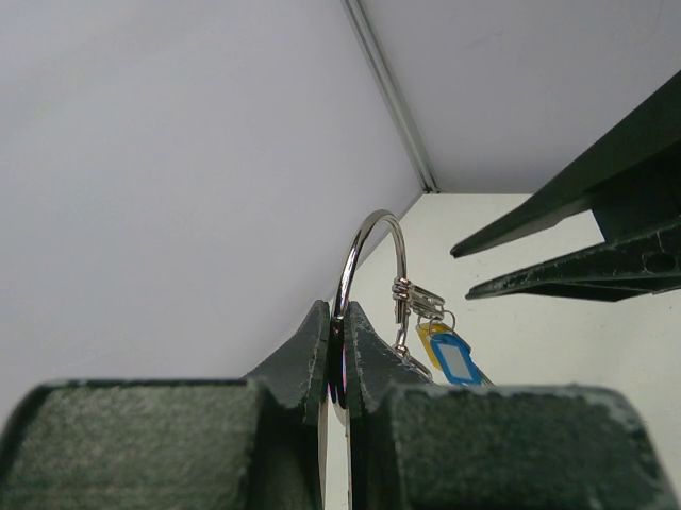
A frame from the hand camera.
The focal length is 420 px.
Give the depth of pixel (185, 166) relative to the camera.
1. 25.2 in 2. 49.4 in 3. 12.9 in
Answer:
1.
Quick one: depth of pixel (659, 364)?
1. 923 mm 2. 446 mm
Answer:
2.
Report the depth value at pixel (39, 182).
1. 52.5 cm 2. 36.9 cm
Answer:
1.
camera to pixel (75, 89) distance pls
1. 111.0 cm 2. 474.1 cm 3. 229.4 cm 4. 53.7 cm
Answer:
4.
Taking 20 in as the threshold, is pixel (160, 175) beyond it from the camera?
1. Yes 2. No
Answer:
1.
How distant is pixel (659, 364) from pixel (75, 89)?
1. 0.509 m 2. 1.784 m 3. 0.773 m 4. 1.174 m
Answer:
3.
